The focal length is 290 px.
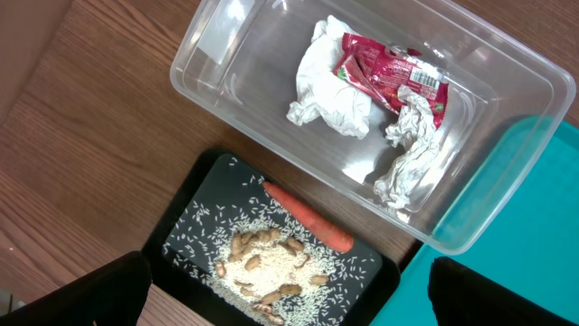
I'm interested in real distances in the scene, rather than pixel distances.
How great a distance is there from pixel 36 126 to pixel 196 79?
0.851ft

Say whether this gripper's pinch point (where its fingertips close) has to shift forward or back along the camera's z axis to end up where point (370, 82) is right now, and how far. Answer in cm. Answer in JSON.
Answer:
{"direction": "forward", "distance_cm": 21.5}

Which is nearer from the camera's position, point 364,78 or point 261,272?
point 364,78

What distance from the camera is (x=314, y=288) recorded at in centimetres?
37.4

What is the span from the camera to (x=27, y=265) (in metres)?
0.400

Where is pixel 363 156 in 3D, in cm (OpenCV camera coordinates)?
(8.9, -1.0, 35.9)

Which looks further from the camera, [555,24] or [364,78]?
[555,24]

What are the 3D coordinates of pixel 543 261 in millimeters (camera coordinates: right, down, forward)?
(309, 119, 356)

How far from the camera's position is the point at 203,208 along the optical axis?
0.377 meters

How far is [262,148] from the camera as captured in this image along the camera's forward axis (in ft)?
1.216

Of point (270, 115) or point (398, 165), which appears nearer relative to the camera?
point (398, 165)

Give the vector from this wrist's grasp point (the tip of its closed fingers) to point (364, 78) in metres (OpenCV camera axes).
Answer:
(0.078, -0.124, 0.213)

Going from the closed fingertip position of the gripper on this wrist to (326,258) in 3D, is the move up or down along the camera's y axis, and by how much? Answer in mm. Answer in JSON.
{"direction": "down", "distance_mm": 85}

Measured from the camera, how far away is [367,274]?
1.215ft

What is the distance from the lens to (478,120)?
35.0cm

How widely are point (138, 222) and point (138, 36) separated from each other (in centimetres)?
24.0

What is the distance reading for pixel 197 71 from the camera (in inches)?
11.73

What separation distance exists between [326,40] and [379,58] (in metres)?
0.060

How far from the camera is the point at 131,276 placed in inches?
3.36

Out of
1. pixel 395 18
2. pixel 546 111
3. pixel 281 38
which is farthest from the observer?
pixel 281 38

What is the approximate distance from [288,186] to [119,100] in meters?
0.245

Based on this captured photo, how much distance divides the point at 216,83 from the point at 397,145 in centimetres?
22.7

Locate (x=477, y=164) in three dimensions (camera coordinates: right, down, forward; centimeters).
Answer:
(22.5, 0.0, 35.1)

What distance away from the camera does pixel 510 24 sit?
342mm

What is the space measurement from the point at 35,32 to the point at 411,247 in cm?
54.6

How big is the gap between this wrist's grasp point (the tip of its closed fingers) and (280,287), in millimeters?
307

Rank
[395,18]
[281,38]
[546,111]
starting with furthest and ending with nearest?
[281,38] → [395,18] → [546,111]
